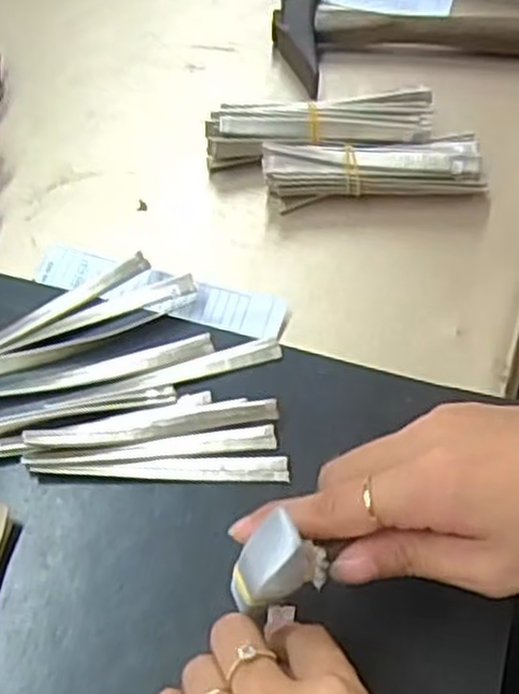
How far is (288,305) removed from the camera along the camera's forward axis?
0.46 m

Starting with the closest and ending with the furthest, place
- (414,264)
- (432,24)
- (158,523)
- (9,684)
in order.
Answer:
1. (9,684)
2. (158,523)
3. (414,264)
4. (432,24)

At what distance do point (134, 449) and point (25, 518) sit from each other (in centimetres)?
6.2

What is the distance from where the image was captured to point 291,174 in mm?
484

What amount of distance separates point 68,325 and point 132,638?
0.539 ft

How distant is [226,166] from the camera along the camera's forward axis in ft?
1.68

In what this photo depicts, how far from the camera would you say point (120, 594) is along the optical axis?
361 millimetres

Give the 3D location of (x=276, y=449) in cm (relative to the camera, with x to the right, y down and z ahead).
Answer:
(0.8, 5.0, 39.6)

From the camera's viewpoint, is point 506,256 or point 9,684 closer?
point 9,684

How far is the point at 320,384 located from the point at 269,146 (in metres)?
0.15

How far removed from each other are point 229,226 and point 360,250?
79mm

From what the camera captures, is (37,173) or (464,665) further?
(37,173)

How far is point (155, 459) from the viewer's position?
0.39 meters

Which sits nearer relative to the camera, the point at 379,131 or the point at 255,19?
the point at 379,131

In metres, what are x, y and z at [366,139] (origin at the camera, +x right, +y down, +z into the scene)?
(0.062, -0.121, 0.504)

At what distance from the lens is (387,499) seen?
11.45 inches

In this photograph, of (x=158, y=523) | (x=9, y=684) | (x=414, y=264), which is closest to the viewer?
(x=9, y=684)

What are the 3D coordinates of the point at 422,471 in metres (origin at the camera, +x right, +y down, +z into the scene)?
(0.057, 0.044, 0.290)

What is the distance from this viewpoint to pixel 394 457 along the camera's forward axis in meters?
0.30

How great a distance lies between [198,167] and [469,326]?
0.633ft

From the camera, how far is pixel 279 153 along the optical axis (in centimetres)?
48.4

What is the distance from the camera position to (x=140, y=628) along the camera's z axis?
354 millimetres
